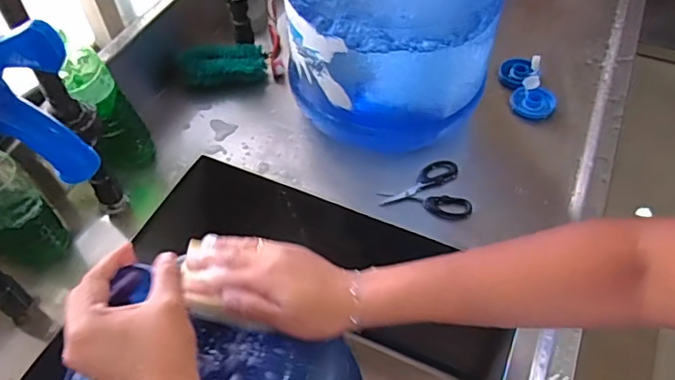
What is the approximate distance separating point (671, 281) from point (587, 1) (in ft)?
2.272

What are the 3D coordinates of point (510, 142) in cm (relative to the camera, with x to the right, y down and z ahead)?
(22.8, -6.2, 71.4)

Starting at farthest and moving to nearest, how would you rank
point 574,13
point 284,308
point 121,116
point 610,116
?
point 574,13
point 610,116
point 121,116
point 284,308

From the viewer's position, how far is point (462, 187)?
2.168 feet

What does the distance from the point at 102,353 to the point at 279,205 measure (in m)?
0.385

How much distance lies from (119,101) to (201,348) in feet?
1.099

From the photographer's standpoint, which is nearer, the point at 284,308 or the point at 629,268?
the point at 629,268

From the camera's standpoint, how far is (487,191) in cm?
65.8

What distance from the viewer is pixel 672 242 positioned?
36.4 centimetres

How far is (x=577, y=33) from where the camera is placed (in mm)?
849

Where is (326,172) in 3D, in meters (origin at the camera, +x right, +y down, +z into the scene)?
(-0.014, -0.022, 0.687)

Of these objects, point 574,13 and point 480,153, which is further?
point 574,13

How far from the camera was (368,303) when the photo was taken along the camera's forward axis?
43.1cm

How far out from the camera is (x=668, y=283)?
0.365 meters

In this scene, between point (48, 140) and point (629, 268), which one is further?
point (629, 268)

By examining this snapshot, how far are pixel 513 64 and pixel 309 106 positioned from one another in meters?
0.316

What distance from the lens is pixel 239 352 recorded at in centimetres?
44.8

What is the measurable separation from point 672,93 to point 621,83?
63.81 inches

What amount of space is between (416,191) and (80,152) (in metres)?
0.459

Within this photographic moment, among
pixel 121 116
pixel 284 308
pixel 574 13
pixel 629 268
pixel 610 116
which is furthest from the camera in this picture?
pixel 574 13

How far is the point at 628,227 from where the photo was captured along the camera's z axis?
0.389 metres

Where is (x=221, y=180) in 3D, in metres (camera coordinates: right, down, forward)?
(-0.150, -0.012, 0.701)

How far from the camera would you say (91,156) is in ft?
0.853
